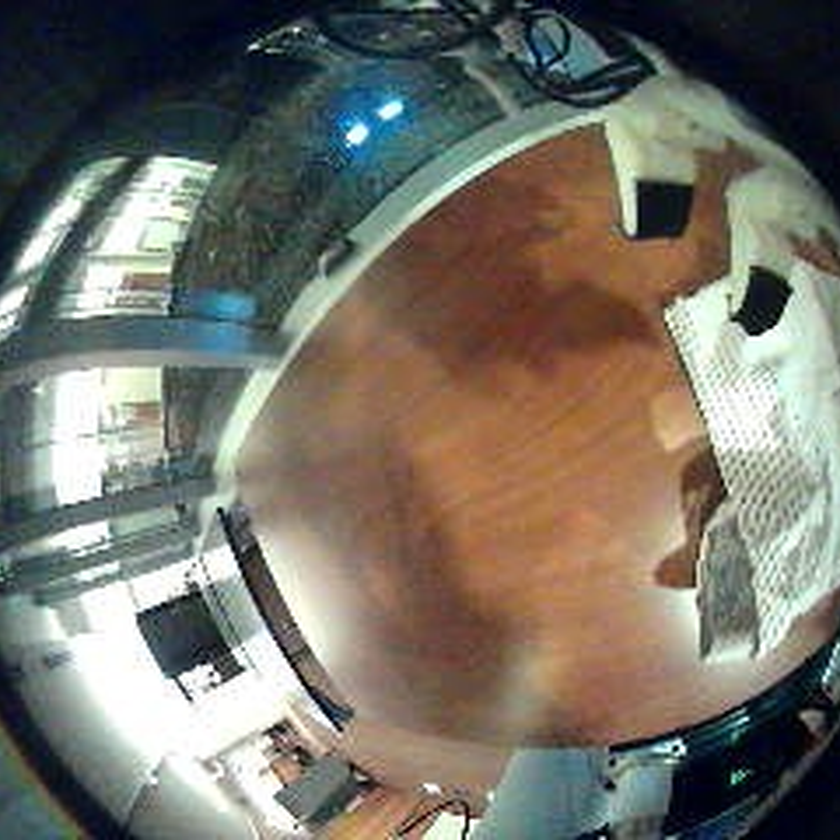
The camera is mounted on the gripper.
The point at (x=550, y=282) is 0.0 centimeters above the table.
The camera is 18.9 centimeters above the table.
